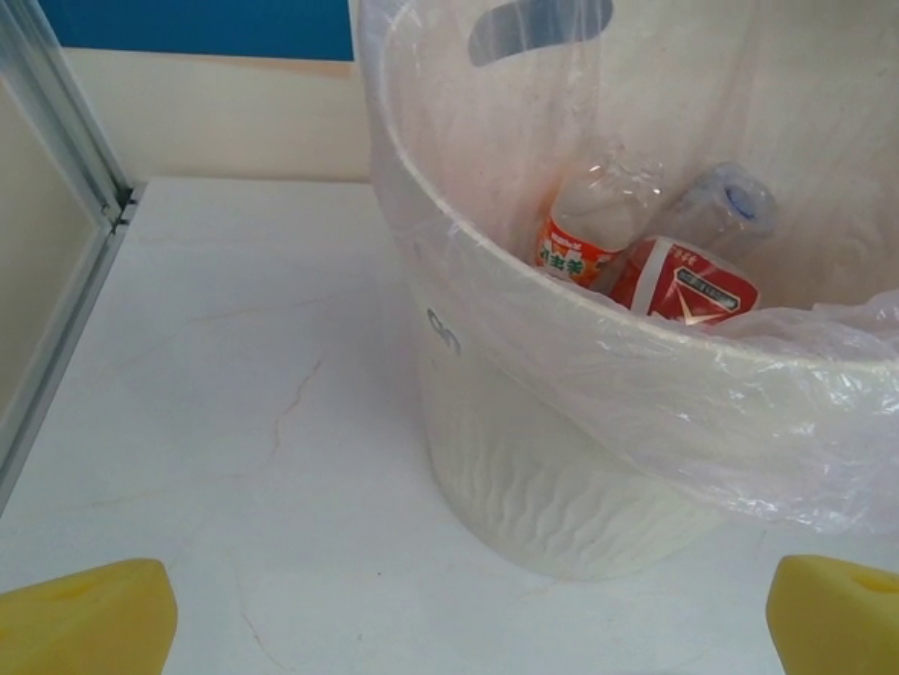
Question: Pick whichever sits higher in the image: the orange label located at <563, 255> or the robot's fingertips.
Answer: the orange label located at <563, 255>

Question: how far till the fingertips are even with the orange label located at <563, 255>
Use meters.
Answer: 0.308 meters

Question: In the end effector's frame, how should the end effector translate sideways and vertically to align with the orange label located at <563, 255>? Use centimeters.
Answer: right by 6.1 centimeters, then down by 3.1 centimeters

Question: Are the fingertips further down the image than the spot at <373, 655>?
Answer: no

